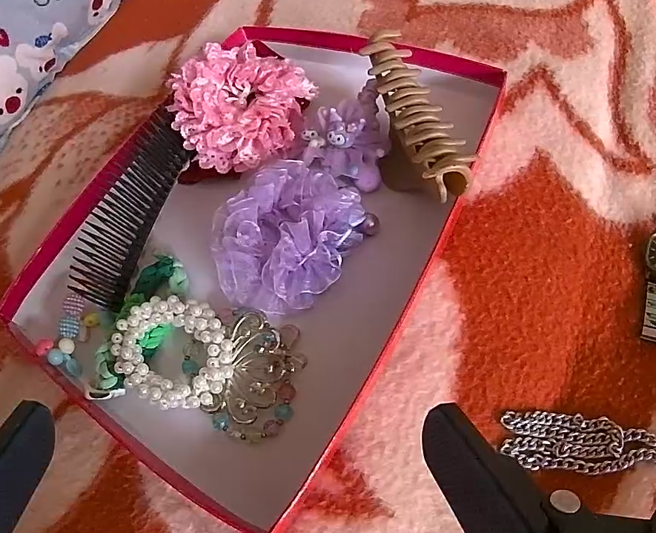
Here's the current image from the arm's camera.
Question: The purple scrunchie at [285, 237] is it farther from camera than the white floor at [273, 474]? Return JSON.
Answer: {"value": true}

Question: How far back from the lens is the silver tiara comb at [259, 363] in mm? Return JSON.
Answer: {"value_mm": 205}

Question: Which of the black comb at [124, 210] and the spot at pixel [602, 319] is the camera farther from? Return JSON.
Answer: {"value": "black comb at [124, 210]"}

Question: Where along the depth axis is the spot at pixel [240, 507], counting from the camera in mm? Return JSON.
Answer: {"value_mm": 174}

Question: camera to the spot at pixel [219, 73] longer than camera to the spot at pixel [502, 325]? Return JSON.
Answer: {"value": true}

